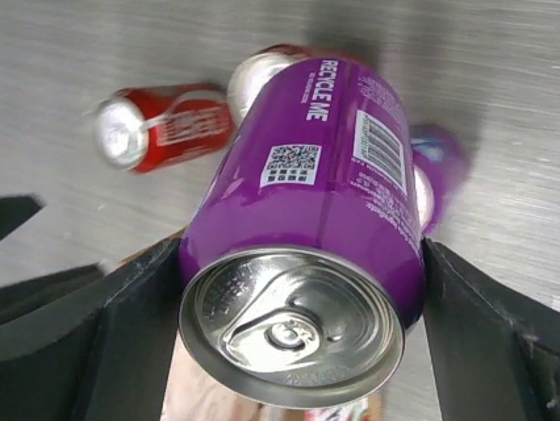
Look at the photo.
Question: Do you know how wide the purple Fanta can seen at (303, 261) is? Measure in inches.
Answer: around 2.2in

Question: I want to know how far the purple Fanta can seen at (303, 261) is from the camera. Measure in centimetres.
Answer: around 10.9cm

